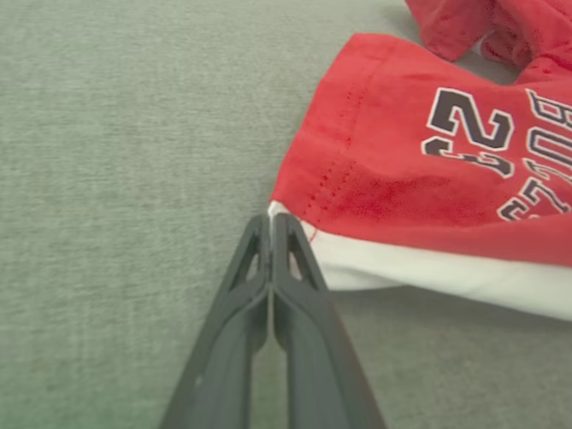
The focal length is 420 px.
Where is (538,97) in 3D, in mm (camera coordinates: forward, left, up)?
(176, -106, 49)

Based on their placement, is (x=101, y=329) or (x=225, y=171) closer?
(x=101, y=329)

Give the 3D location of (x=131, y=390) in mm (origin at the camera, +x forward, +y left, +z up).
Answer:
(101, 38, -44)

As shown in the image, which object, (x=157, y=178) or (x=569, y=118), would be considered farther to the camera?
(x=569, y=118)

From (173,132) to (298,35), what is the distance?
4.97 inches

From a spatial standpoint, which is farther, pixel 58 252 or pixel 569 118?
pixel 569 118

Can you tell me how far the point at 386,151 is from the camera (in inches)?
5.88

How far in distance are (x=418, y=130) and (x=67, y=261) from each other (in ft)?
0.430

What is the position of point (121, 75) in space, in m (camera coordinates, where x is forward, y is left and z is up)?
(0.181, 0.073, 0.062)

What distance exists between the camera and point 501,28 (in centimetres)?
26.4

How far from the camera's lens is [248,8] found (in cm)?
26.6

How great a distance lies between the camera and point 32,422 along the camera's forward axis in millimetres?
91

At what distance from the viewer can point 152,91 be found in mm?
177

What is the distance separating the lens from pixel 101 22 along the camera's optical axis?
0.700ft

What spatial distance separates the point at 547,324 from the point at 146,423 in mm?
131

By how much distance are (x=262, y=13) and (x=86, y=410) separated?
9.65 inches

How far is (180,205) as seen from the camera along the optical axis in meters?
0.139

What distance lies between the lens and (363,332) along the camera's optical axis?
125 millimetres

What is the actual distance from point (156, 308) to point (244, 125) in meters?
0.089

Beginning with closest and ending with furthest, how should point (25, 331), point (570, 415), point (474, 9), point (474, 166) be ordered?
point (25, 331), point (570, 415), point (474, 166), point (474, 9)

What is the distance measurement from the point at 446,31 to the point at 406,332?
0.731 feet

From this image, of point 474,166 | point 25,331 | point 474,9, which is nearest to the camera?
point 25,331

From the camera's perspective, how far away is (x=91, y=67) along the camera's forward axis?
18.1 cm
